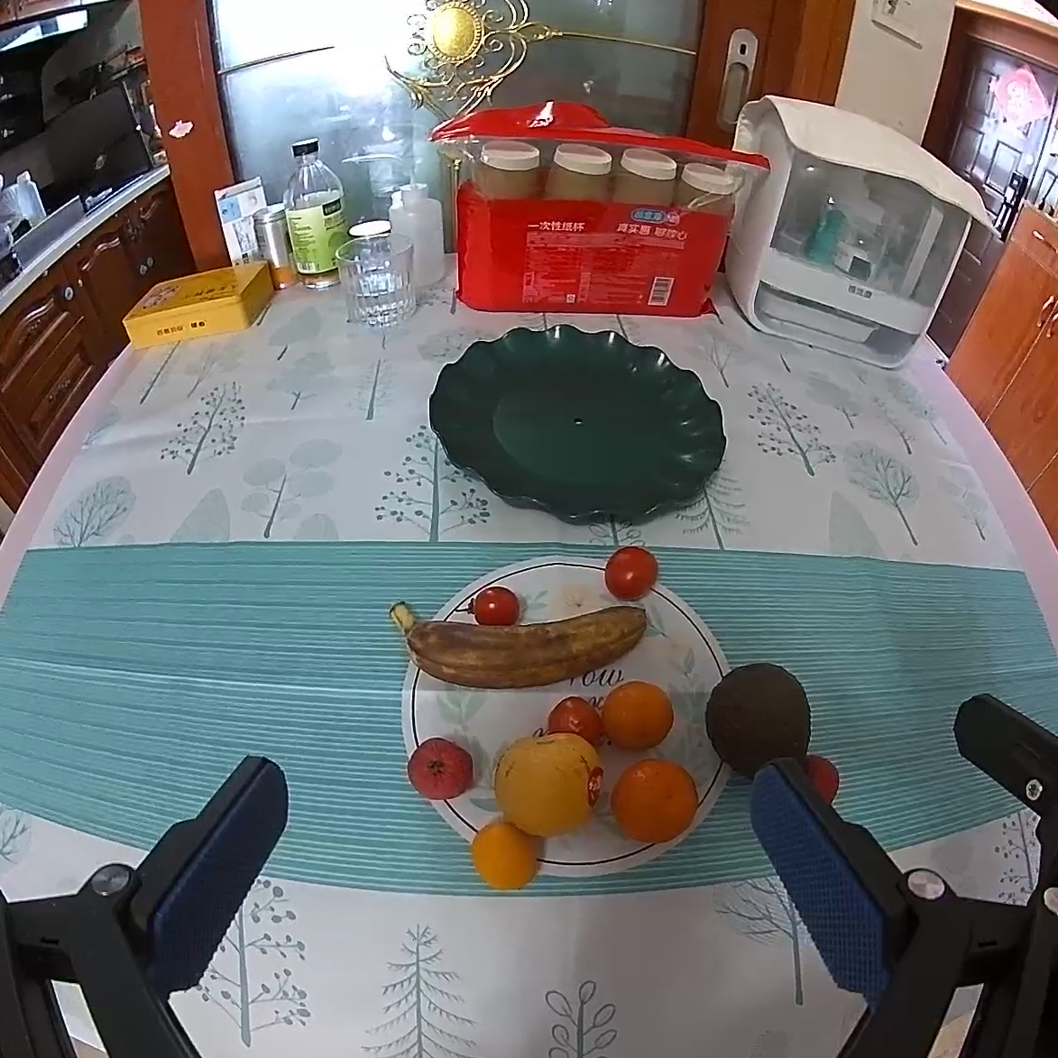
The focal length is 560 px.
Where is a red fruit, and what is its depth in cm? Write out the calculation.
Pixel: (437, 769)
Endpoints: (407, 768), (473, 768)
Span in pixels = 473 − 407 = 66 px
Actual span ≈ 3.5 cm
Distance from the camera = focal length × actual span / span in pixels = 560 × 3.5 / 66 = 29.7 cm
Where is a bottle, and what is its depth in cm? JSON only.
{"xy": [313, 191], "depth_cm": 48.8}
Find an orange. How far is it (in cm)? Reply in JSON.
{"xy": [653, 798], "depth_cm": 26.3}
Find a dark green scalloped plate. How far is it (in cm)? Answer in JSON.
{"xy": [584, 427], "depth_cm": 43.9}
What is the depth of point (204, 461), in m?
0.423
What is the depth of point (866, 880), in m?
0.066
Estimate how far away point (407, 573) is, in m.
0.369
